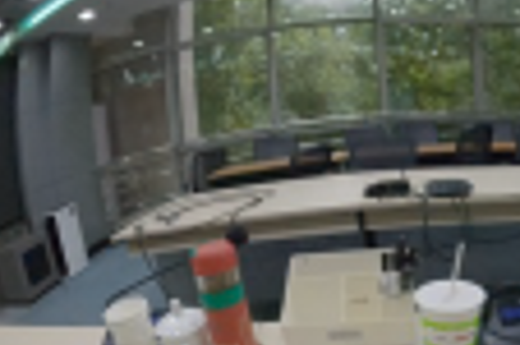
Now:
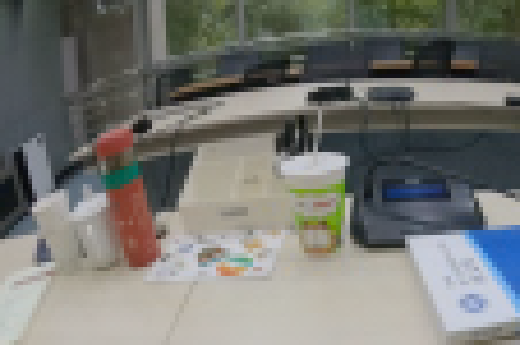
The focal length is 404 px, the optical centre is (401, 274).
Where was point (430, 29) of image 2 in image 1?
[456, 108]
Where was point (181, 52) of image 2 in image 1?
[213, 132]
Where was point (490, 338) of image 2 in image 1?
out of view
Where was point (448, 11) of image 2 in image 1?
[476, 89]
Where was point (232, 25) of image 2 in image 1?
[260, 104]
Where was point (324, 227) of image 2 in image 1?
out of view
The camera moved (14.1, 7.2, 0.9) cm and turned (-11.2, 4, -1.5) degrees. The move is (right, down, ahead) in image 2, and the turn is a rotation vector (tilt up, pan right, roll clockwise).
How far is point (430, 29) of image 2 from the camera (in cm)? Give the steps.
In image 1: (456, 108)
Lens distortion: too large to triangulate
Depth ~ 465.0 cm
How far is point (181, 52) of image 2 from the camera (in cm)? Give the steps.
In image 1: (213, 132)
Lens distortion: too large to triangulate
Depth ~ 400.9 cm
